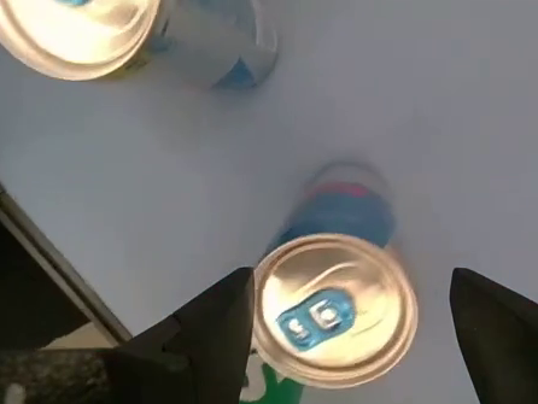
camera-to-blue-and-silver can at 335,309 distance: 5 in
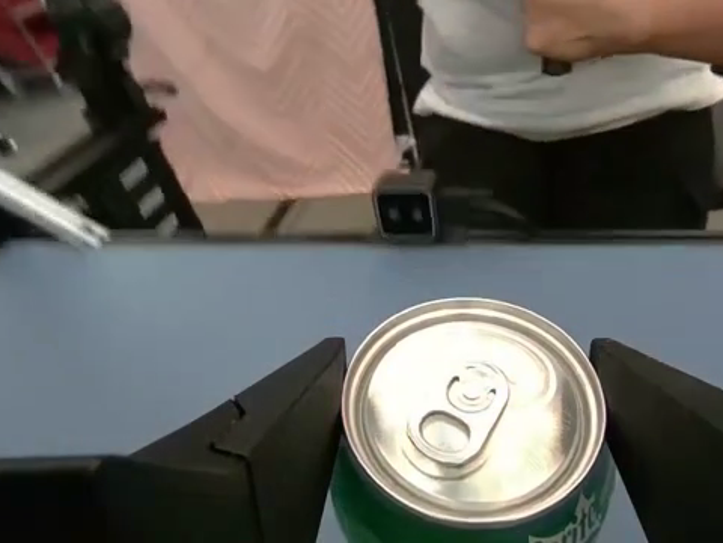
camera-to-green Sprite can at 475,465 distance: 3 in
